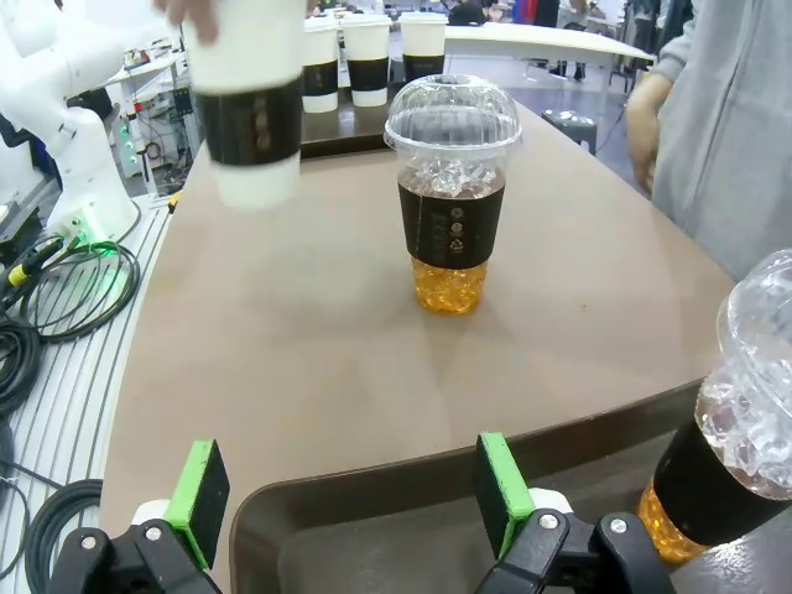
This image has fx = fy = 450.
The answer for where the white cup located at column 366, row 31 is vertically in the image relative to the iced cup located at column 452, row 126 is up.
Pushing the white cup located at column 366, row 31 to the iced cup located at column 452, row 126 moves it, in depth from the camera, closer
